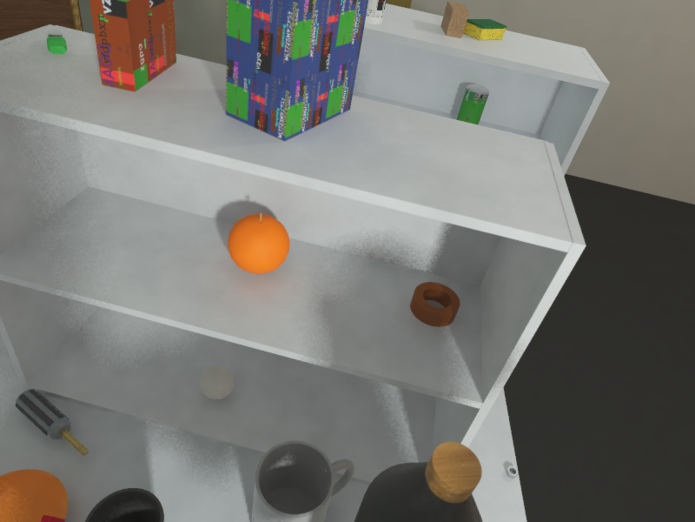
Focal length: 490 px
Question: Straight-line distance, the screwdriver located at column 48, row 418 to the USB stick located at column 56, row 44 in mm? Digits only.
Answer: 404

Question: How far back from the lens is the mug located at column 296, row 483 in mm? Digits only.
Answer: 569

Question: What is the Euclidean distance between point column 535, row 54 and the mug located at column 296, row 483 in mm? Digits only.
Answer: 1139

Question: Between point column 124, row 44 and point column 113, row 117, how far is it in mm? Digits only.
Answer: 65

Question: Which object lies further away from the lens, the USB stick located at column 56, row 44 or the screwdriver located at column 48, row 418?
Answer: screwdriver

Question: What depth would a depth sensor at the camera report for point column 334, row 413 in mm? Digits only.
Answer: 657

